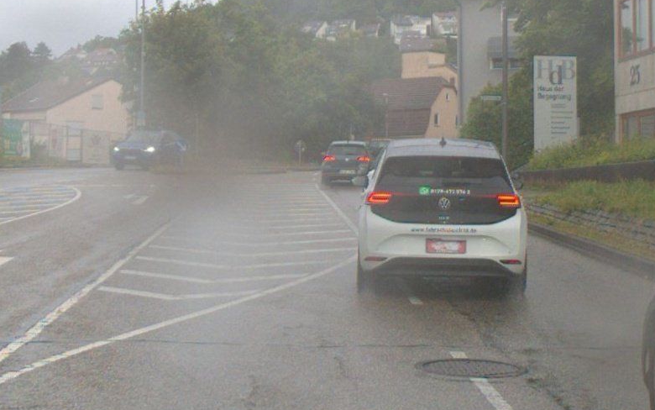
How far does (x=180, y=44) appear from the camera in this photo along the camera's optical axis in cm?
6928

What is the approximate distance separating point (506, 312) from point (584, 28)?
99.3 ft

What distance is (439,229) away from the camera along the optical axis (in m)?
13.2

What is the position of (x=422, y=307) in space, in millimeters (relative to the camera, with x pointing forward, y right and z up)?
(12843, 900, -921)

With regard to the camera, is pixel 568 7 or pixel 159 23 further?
pixel 159 23

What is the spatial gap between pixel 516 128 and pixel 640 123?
12158 millimetres

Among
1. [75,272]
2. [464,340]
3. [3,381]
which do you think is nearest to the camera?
[3,381]

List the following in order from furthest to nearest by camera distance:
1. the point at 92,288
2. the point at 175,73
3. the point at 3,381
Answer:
the point at 175,73
the point at 92,288
the point at 3,381

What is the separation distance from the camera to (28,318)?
1148 cm

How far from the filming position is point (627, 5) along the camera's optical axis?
43052 millimetres

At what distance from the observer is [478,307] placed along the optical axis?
519 inches

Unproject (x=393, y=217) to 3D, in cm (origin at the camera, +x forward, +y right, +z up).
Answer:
(1324, 64, -11)

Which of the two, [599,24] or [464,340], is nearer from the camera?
[464,340]

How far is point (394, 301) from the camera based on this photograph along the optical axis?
43.3ft

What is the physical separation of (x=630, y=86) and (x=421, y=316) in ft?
91.8

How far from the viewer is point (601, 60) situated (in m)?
41.9

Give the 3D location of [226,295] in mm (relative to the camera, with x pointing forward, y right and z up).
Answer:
(13539, -1005, -847)

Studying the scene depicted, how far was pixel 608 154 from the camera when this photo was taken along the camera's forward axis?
34.2 m

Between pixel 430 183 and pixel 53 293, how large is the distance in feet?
12.6

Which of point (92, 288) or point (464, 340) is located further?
point (92, 288)

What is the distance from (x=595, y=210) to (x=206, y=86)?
4863 cm

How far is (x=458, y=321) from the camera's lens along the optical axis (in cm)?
1249

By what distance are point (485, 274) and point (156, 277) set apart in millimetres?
3855
